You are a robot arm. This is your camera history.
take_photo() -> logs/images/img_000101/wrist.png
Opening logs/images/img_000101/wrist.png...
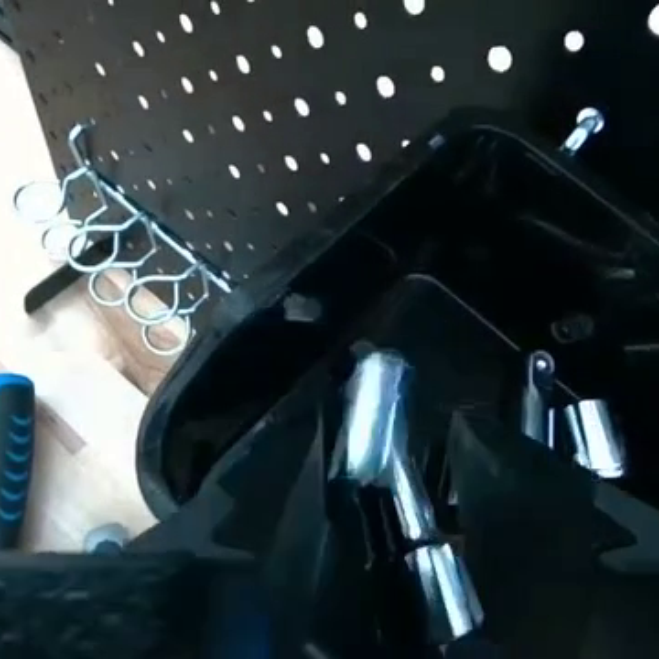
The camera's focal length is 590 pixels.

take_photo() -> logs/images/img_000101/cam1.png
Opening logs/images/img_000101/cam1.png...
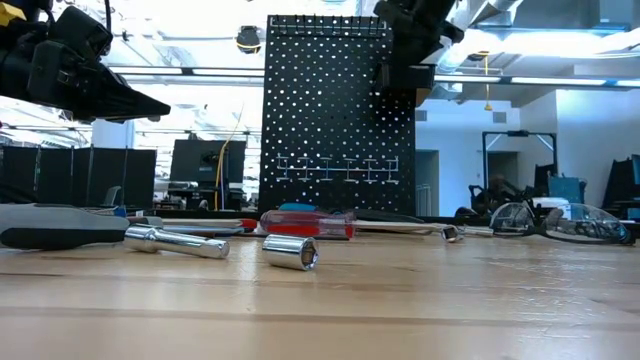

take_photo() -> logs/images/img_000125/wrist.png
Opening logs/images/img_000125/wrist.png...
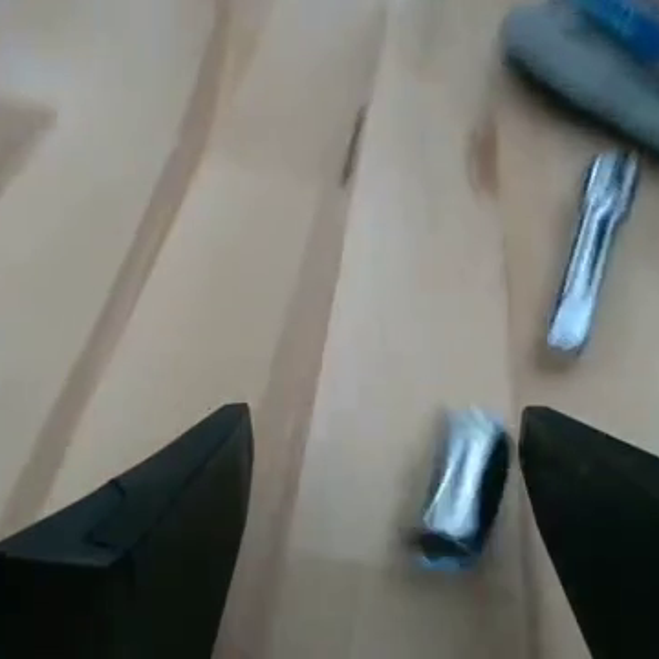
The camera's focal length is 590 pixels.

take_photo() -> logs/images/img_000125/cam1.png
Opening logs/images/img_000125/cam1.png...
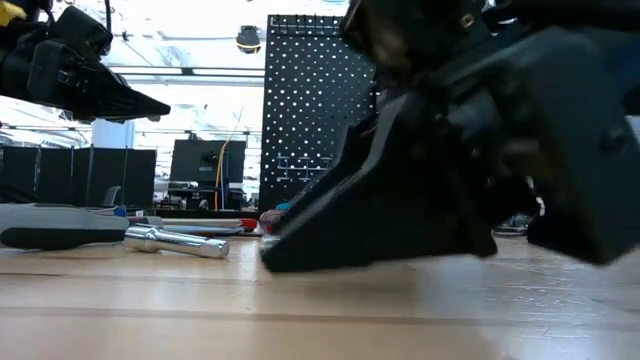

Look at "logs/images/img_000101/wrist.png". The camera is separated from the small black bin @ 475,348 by 0.16 m.
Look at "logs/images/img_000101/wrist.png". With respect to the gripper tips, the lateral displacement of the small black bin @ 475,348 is 0.03 m to the right.
